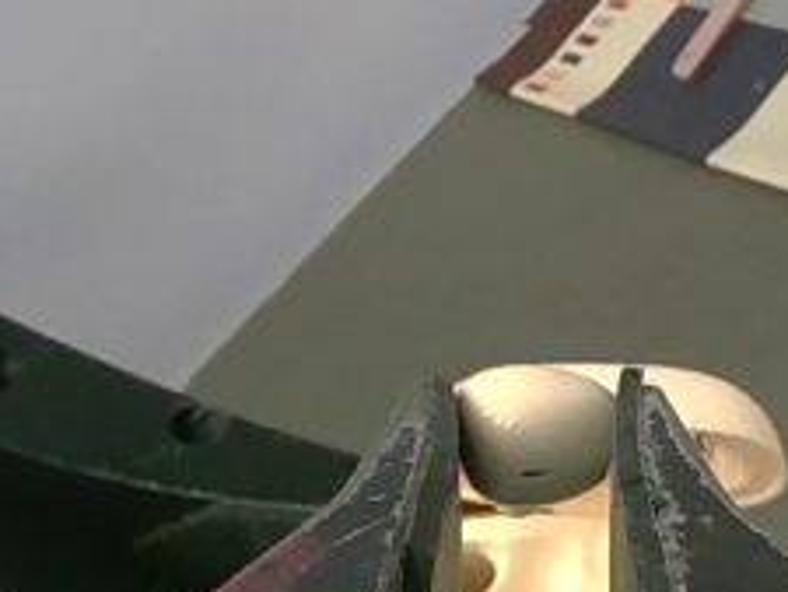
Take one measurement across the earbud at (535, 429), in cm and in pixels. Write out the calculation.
True size ≈ 1.4 cm
Edge pixels: (535, 366), (535, 506)
Size in pixels = 506 - 366 = 140 px
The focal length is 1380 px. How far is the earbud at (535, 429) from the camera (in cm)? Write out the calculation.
Distance = focal length * true size / size in pixels = 1380 * 1.4 / 140 = 13.8 cm
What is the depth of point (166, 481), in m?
0.213
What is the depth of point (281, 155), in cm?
75.2
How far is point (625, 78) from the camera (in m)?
0.713
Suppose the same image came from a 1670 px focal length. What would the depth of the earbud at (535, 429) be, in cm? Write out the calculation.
Distance = focal length * true size / size in pixels = 1670 * 1.4 / 140 = 16.7 cm
